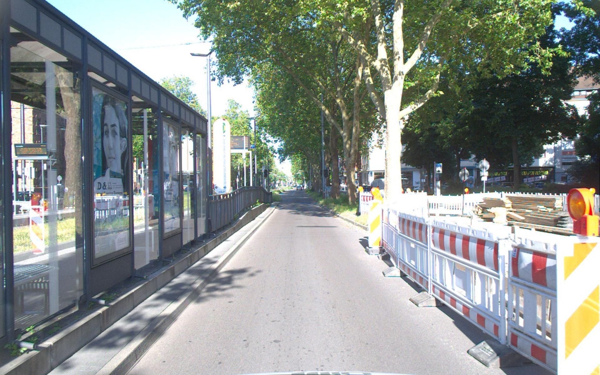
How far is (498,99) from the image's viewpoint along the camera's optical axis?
3482 cm

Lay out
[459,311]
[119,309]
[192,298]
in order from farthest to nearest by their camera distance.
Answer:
[192,298] > [459,311] > [119,309]

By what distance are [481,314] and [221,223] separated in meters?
9.39

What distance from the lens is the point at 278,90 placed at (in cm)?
4652

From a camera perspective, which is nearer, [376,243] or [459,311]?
[459,311]

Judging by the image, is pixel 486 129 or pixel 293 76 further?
pixel 486 129

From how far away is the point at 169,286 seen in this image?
7191 millimetres

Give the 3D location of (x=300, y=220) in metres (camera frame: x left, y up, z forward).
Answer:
(0.22, -1.58, 23.04)

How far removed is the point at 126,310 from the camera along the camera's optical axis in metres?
5.57

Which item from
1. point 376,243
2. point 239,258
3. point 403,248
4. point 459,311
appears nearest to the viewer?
point 459,311

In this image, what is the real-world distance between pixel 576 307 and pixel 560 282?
511 millimetres

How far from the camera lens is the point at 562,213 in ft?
56.8

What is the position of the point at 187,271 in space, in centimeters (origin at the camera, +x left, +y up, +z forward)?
(196, -138, 843)

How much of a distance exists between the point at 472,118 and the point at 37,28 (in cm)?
3521

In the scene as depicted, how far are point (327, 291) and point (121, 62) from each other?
4.12m

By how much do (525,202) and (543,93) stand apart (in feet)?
46.1

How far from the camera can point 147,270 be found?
24.2 ft

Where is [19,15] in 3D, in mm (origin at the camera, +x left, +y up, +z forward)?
(2161, 1221, 3826)

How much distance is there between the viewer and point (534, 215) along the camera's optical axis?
64.6 feet

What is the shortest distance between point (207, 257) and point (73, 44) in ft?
20.0

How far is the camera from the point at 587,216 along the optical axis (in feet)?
56.6

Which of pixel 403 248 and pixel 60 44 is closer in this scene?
pixel 60 44

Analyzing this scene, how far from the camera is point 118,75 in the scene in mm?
5930
